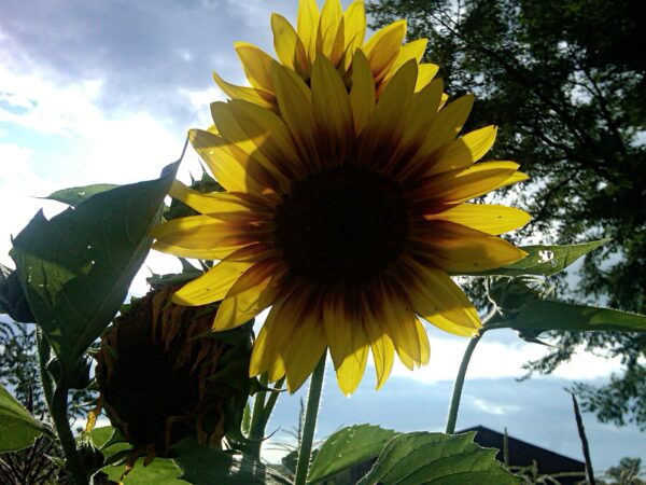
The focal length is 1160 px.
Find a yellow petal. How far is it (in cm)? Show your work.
Location: (464, 247)
Opposite edges: (410, 236), (522, 258)
Size in the image = √((522 − 410)² + (258 − 236)²) = 114 px
Physical size ≈ 5.2 cm
Depth = focal length × physical size / size in the image = 1160 × 5.2 / 114 = 52.9 cm
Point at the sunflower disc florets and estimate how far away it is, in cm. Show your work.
Location: (167, 375)
Opposite edges: (137, 300), (212, 446)
Size in the image = √((212 − 137)² + (446 − 300)²) = 164 px
Physical size ≈ 7.2 cm
Depth = focal length × physical size / size in the image = 1160 × 7.2 / 164 = 50.9 cm
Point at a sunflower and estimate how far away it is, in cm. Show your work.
Location: (343, 221)
Opposite edges: (176, 295), (515, 163)
Size in the image = √((515 − 176)² + (295 − 163)²) = 364 px
Physical size ≈ 16.8 cm
Depth = focal length × physical size / size in the image = 1160 × 16.8 / 364 = 53.5 cm
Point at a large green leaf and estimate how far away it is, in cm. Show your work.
Location: (86, 261)
Opposite edges: (43, 330), (177, 162)
Size in the image = √((177 − 43)² + (330 − 162)²) = 215 px
Physical size ≈ 8.8 cm
Depth = focal length × physical size / size in the image = 1160 × 8.8 / 215 = 47.5 cm
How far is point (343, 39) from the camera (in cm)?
57.3
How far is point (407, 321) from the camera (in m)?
0.547
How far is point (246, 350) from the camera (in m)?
0.514
